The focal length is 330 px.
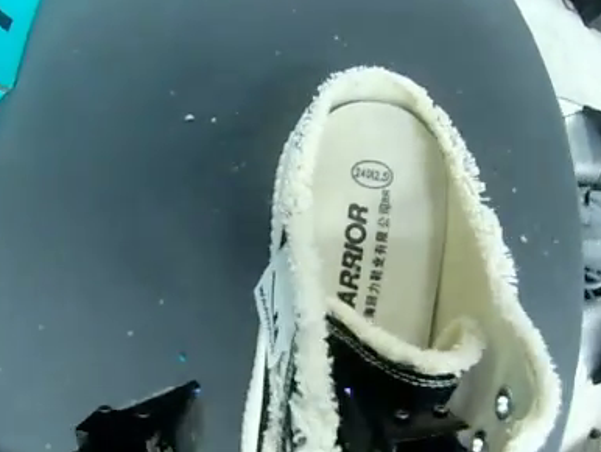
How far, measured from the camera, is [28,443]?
0.145 metres

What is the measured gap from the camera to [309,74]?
17.2 centimetres

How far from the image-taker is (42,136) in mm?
165

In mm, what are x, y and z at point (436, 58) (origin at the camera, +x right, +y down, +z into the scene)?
(86, -107, 177)

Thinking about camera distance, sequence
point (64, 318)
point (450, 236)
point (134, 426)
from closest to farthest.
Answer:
point (134, 426), point (450, 236), point (64, 318)

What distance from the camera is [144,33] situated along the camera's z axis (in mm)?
172

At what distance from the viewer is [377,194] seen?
5.22 inches

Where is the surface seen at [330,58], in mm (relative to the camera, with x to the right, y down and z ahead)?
(19, -97, 173)

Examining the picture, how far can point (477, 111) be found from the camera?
17.5cm

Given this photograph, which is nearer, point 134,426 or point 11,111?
point 134,426

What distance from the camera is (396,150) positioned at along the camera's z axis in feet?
0.433

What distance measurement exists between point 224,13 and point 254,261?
15.6 centimetres

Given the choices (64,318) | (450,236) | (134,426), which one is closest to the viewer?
(134,426)

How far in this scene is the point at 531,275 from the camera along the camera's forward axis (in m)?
0.169

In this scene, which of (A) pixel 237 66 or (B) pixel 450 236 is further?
(A) pixel 237 66

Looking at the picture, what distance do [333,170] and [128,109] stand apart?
12.8cm

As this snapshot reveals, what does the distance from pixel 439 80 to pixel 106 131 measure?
0.656ft

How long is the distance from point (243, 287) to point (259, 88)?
0.108 m

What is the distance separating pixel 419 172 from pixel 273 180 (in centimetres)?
7.2

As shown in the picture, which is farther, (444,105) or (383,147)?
(444,105)

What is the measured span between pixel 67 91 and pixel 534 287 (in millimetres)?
327

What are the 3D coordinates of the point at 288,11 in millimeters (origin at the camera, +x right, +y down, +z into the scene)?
(-4, -135, 175)

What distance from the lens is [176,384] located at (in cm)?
15.6
